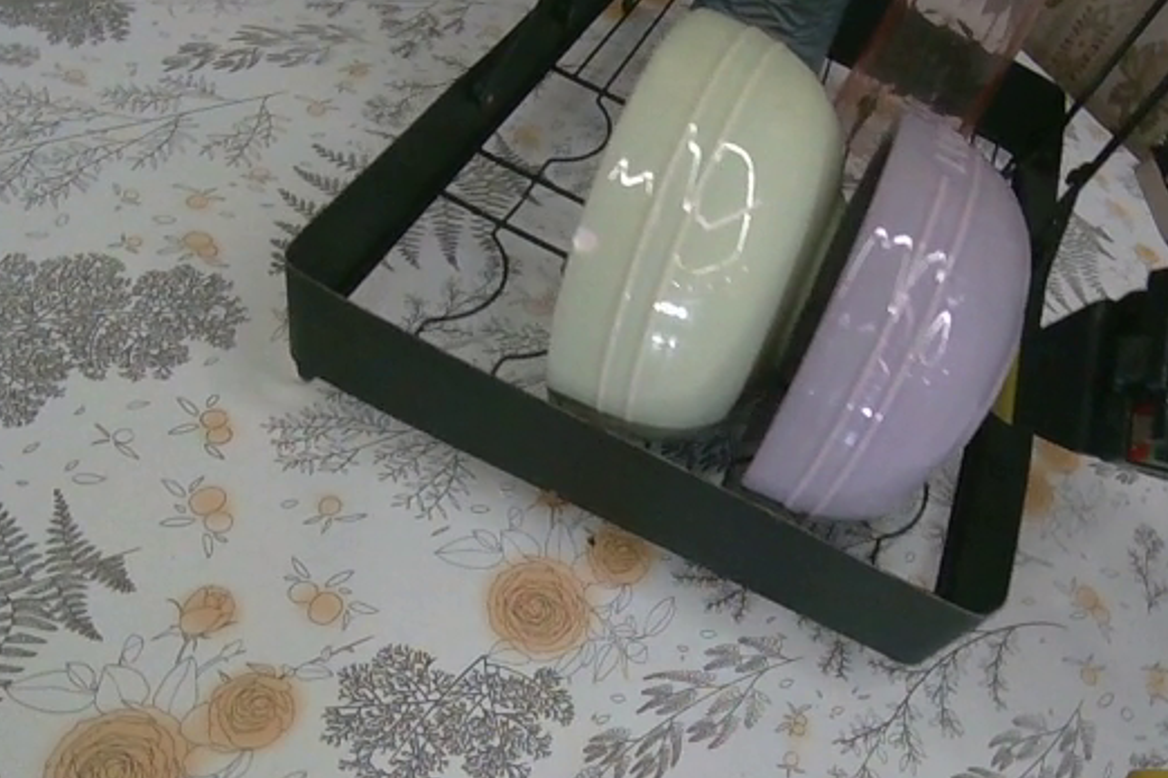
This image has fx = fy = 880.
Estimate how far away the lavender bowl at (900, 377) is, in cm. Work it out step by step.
True span: about 12.7 cm
Opposite edges: (834, 519), (990, 164)
Apparent span = sqrt((990 - 834)^2 + (519 - 164)^2) = 388 px
Depth = focal length * true span / apparent span = 880 * 12.7 / 388 = 28.8 cm
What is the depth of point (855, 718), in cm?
35.2
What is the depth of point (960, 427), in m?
0.284
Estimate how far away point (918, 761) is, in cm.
35.0
